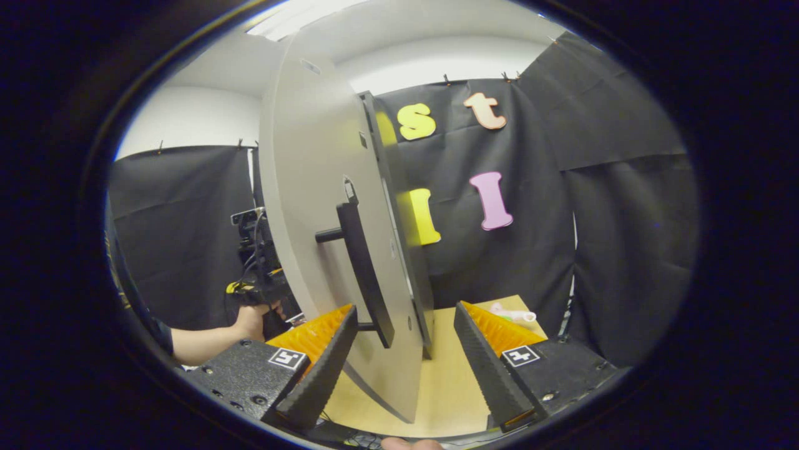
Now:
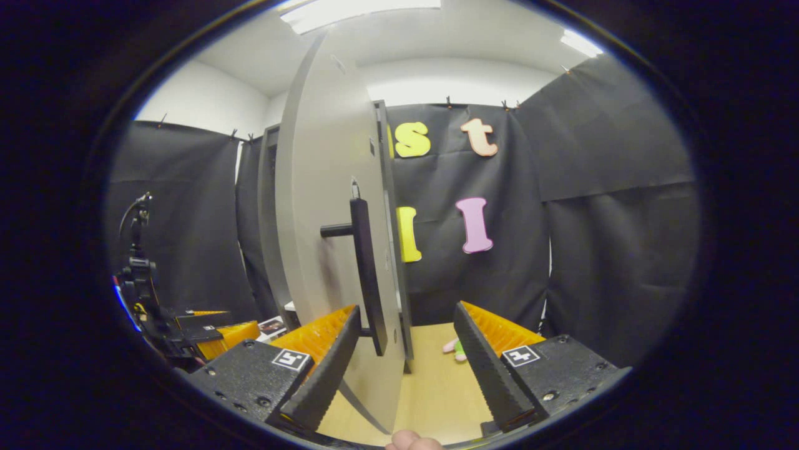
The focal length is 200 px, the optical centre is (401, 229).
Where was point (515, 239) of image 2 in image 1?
[536, 212]
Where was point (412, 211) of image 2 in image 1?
[426, 192]
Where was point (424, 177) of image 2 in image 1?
[434, 157]
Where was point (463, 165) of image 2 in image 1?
[472, 140]
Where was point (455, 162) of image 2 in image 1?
[464, 138]
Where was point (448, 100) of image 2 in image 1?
[446, 78]
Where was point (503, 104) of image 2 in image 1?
[503, 75]
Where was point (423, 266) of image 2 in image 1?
[443, 247]
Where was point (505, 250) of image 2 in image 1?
[527, 225]
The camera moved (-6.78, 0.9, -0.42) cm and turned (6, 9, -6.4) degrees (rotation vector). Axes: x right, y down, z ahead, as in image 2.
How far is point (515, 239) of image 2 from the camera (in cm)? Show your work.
Match in image 1: (536, 212)
Lens distortion: too large to triangulate
Depth: about 93.7 cm
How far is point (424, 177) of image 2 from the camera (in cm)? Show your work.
Match in image 1: (434, 157)
Lens distortion: too large to triangulate
Depth: about 102.6 cm
